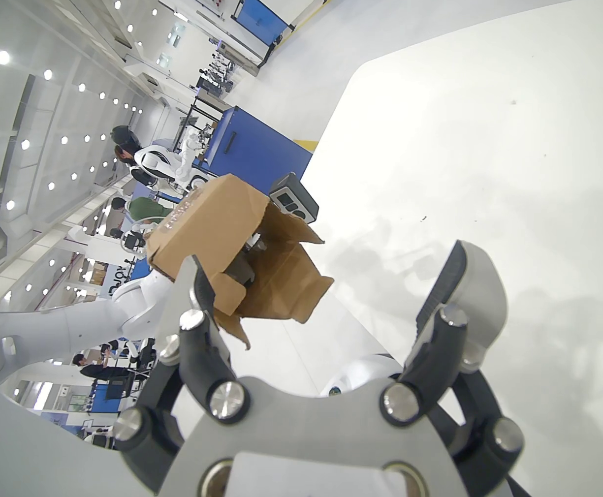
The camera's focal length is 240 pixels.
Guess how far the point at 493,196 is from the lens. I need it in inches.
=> 11.9 in
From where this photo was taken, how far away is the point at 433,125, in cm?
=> 41.1 cm
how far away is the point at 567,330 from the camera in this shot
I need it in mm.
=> 212 mm
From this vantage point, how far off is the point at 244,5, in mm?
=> 3946 mm
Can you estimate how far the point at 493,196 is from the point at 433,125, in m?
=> 0.191 m
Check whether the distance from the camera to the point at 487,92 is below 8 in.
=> no
